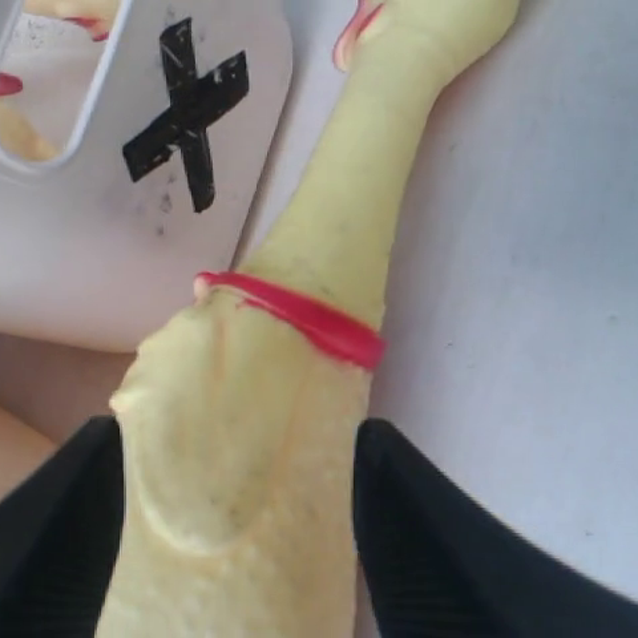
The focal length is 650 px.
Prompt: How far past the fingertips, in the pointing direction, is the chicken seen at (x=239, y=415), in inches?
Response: 1.0 inches

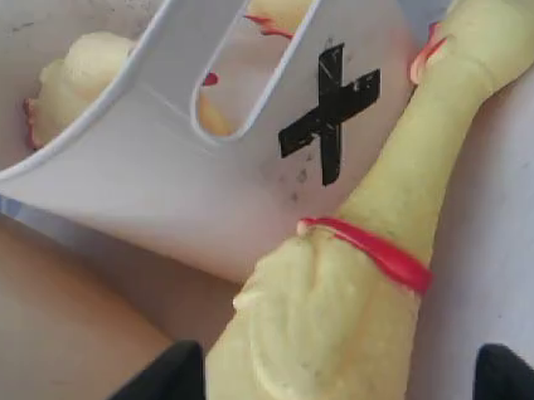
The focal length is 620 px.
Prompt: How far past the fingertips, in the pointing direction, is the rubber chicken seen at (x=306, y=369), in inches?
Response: 2.2 inches

